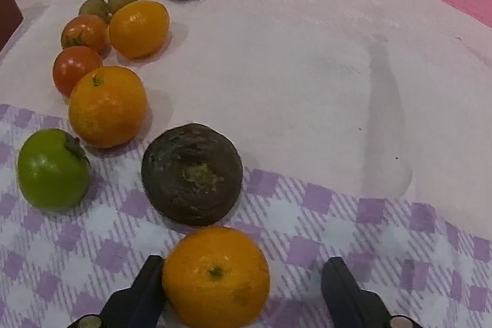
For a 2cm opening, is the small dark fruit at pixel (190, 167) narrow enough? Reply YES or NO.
NO
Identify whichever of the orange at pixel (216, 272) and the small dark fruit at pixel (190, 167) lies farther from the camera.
The small dark fruit
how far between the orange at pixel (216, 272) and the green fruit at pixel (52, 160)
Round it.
8cm
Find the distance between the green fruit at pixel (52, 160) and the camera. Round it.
11cm
